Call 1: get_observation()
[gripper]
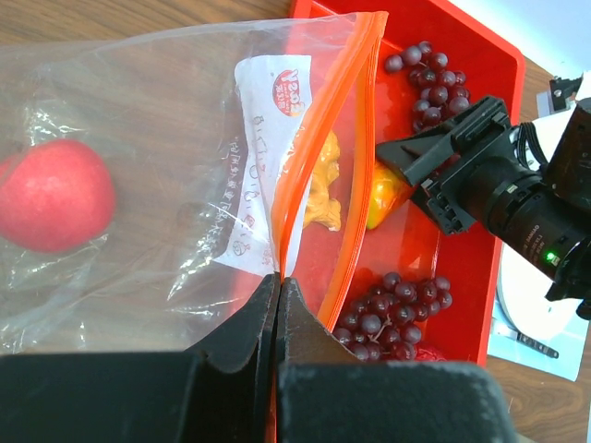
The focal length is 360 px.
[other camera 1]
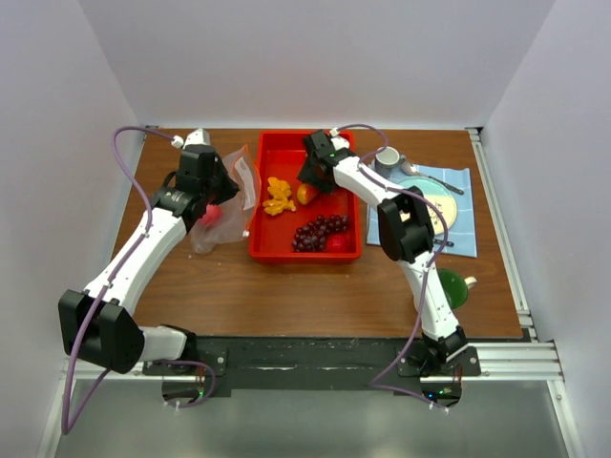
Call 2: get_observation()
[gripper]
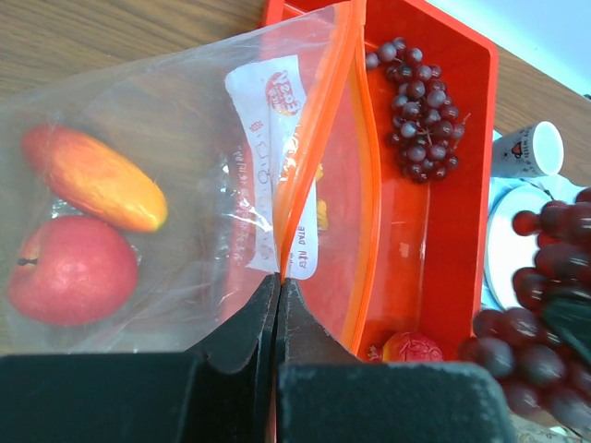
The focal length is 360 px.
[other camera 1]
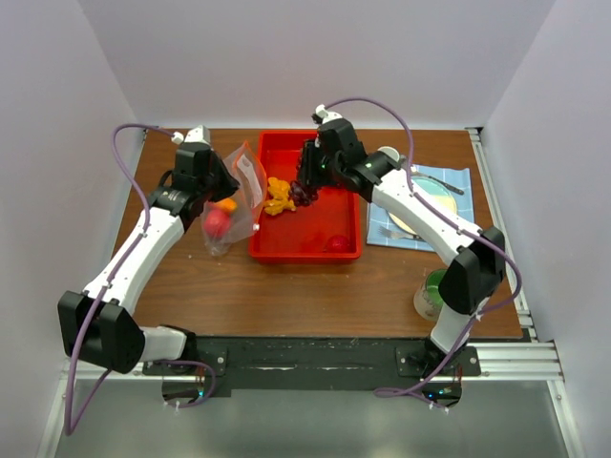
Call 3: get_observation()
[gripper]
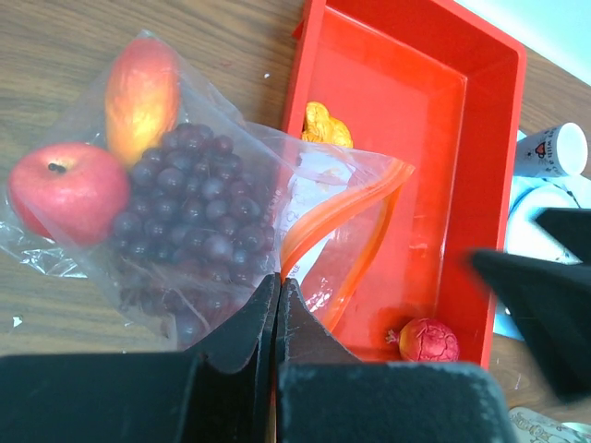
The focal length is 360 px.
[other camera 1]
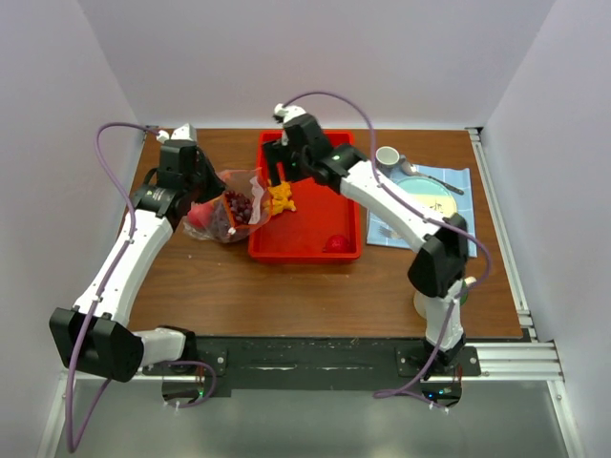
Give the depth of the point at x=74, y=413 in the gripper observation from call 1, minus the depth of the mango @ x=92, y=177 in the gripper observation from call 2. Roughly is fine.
-231mm
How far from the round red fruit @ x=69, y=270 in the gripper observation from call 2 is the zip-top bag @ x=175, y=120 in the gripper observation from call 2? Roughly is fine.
160mm
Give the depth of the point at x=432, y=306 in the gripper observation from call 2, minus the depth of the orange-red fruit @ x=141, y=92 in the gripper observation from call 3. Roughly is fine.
154mm
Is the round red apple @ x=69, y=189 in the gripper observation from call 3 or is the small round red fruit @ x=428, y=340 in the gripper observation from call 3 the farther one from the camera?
the small round red fruit
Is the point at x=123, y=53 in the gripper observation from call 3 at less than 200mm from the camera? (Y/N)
N
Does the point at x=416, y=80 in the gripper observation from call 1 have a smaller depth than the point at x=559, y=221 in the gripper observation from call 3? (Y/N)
N
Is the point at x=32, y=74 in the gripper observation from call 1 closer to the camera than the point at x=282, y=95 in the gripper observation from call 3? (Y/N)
Y
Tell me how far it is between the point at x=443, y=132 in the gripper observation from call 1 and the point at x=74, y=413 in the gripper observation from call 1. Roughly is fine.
342mm
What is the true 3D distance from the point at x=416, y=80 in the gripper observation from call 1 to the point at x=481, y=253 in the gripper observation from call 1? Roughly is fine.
214mm
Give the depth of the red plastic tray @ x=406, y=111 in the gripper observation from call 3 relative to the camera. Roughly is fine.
459mm
